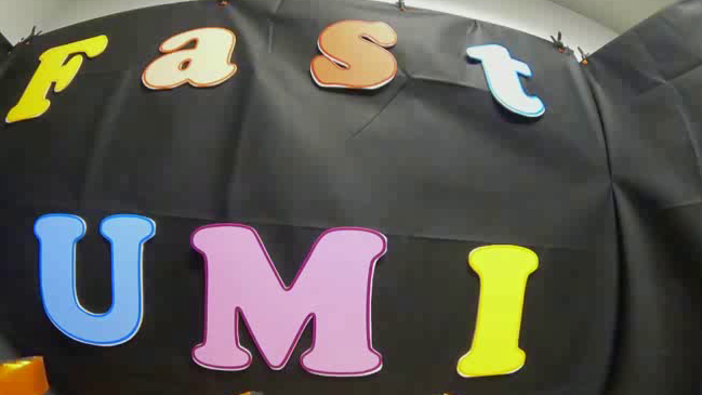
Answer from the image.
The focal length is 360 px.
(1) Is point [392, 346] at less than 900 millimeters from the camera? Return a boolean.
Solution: true
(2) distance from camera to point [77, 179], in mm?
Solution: 570 millimeters
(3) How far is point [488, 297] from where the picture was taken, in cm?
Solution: 61.7 centimeters
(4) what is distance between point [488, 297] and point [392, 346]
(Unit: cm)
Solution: 22.2 centimeters
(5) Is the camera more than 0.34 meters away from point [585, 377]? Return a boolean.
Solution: true
